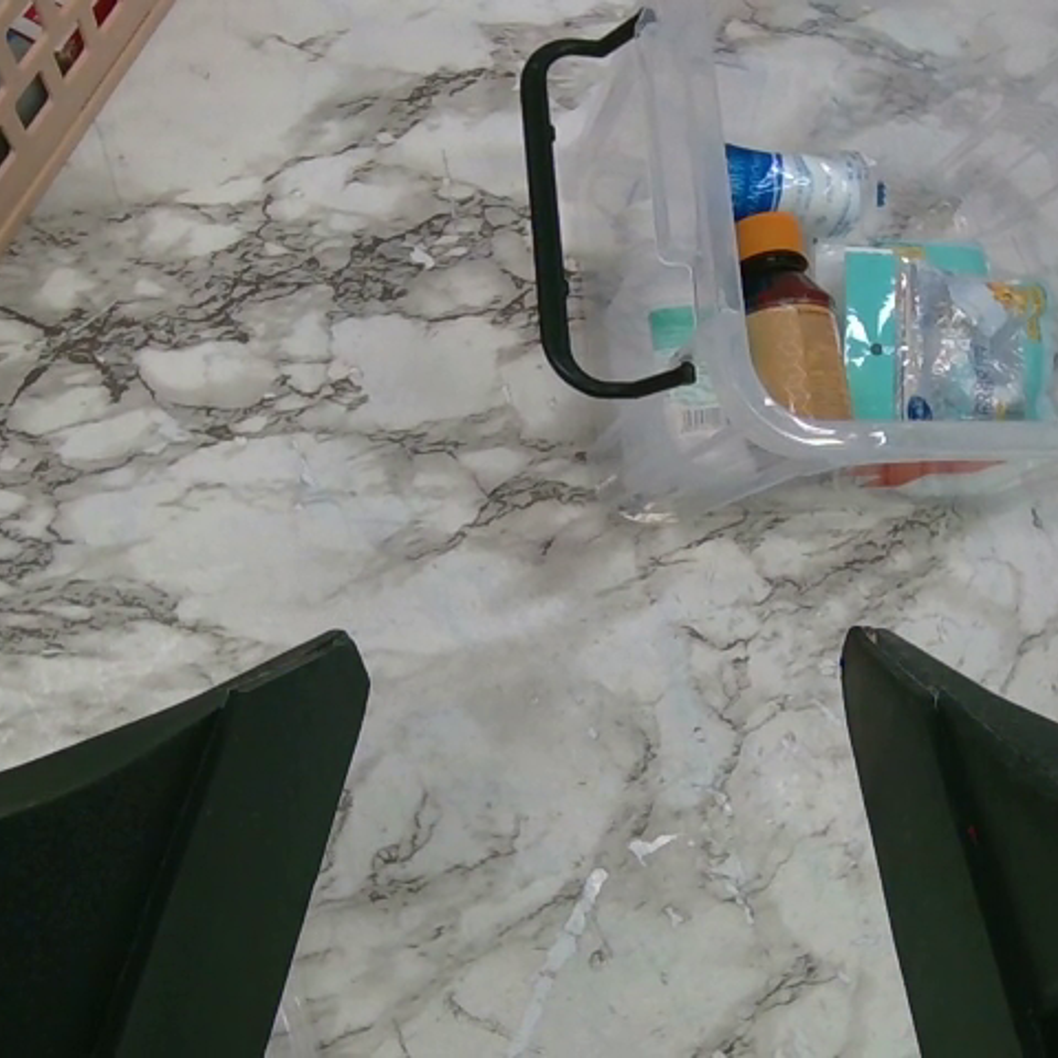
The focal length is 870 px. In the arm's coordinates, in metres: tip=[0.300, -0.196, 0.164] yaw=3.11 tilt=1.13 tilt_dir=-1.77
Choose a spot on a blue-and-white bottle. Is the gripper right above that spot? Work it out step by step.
Blue-and-white bottle: pixel (801, 179)
Spot straight below the gripper: (462, 692)
Gap right in the picture: about 0.114 m
Gap up in the picture: about 0.194 m
Picture right, in the arm's axes = (cos(yaw), sin(yaw)) = (cos(3.11), sin(3.11)) = (-1.000, 0.032)
Picture up, in the arm's axes = (-sin(yaw), cos(yaw)) = (-0.032, -1.000)
Move = gap right * picture right + gap up * picture up = 0.114 * (-1.000, 0.032) + 0.194 * (-0.032, -1.000) = (-0.120, -0.190) m
Target = tip + move = (0.300, -0.196) + (-0.120, -0.190) = (0.180, -0.386) m
Distance to move = sqrt((-0.120)^2 + (-0.190)^2) = 0.225 m
Lined up (within 0.02 m)? 0.225 >= 0.02, so no
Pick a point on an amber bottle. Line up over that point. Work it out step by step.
Amber bottle: pixel (790, 329)
Spot straight below the gripper: (462, 692)
Gap right in the picture: about 0.102 m
Gap up in the picture: about 0.126 m
Picture right, in the arm's axes = (cos(yaw), sin(yaw)) = (cos(3.11), sin(3.11)) = (-1.000, 0.032)
Picture up, in the arm's axes = (-sin(yaw), cos(yaw)) = (-0.032, -1.000)
Move = gap right * picture right + gap up * picture up = 0.102 * (-1.000, 0.032) + 0.126 * (-0.032, -1.000) = (-0.106, -0.123) m
Target = tip + move = (0.300, -0.196) + (-0.106, -0.123) = (0.194, -0.319) m
Distance to move = sqrt((-0.106)^2 + (-0.123)^2) = 0.162 m
Lined up to begin with (within 0.02 m)? 0.162 >= 0.02, so no
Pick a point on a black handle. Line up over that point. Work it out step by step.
Black handle: pixel (558, 309)
Spot straight below the gripper: (462, 692)
Gap right in the picture: about 0.008 m
Gap up in the picture: about 0.098 m
Picture right, in the arm's axes = (cos(yaw), sin(yaw)) = (cos(3.11), sin(3.11)) = (-1.000, 0.032)
Picture up, in the arm's axes = (-sin(yaw), cos(yaw)) = (-0.032, -1.000)
Move = gap right * picture right + gap up * picture up = 0.008 * (-1.000, 0.032) + 0.098 * (-0.032, -1.000) = (-0.011, -0.098) m
Target = tip + move = (0.300, -0.196) + (-0.011, -0.098) = (0.289, -0.294) m
Distance to move = sqrt((-0.011)^2 + (-0.098)^2) = 0.099 m
Lined up to begin with (within 0.02 m)? 0.099 >= 0.02, so no
